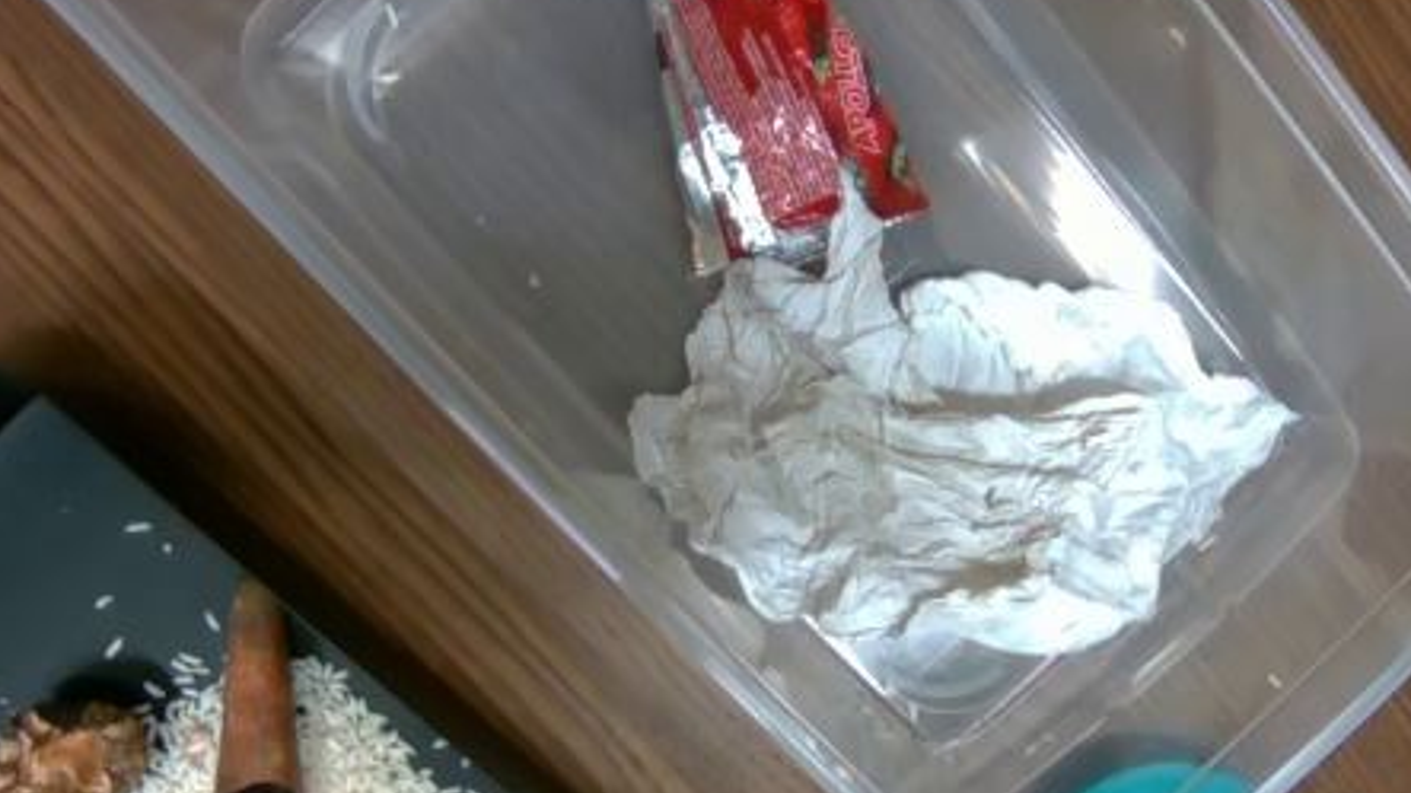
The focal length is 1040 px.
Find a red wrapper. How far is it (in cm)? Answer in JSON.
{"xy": [781, 113], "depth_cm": 27.0}
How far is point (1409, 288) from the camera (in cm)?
24.4
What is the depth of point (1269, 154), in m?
0.316
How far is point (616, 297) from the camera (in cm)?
30.5
